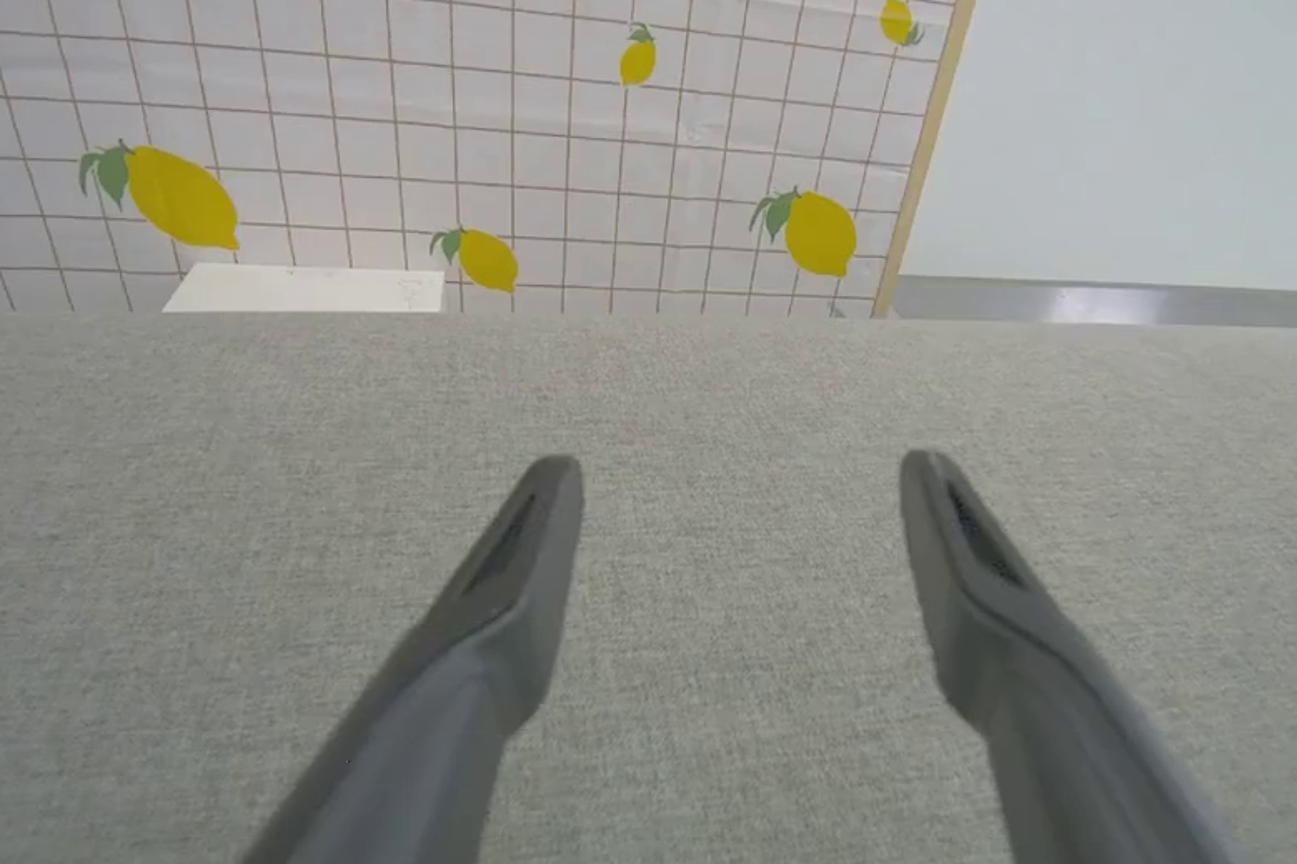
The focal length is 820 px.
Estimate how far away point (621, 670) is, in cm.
17.3
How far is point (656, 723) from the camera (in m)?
0.164
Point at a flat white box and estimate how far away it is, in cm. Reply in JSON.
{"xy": [303, 288], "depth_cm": 74.5}
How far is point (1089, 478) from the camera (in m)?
0.263
